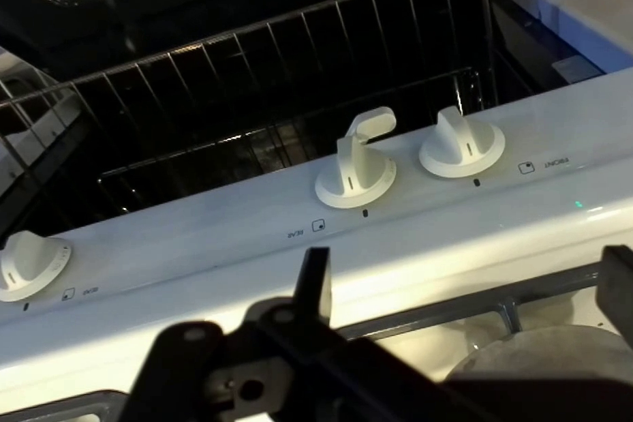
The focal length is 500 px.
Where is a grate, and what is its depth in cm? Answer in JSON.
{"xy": [201, 116], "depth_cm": 69.5}
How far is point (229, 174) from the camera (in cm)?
75.5
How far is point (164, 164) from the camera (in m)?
0.74
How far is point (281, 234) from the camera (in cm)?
33.8
